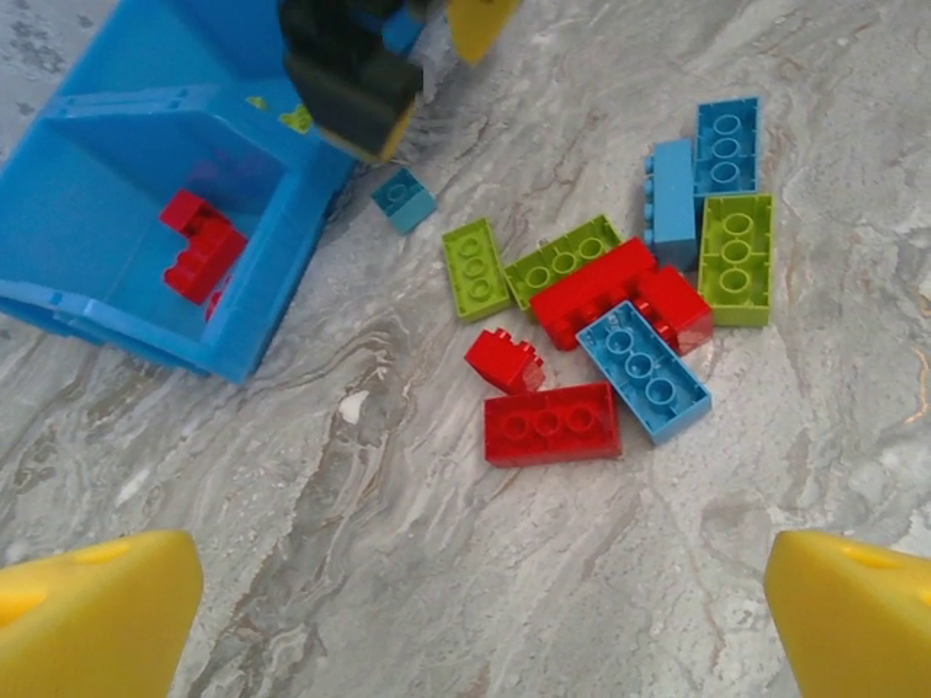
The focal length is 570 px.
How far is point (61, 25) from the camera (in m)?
0.564
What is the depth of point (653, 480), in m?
0.266
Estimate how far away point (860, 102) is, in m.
0.304
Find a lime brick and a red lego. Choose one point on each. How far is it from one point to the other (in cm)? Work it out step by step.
Lime brick: pixel (735, 269), depth: about 26.9 cm
Red lego: pixel (557, 425), depth: about 27.2 cm
Gap in the image plane: about 11.2 cm
Depth gap = 27.2 - 26.9 = 0.3 cm
Total distance = sqrt(gap in the image plane^2 + depth gap^2) = sqrt(11.2^2 + 0.3^2) = 11.2 cm
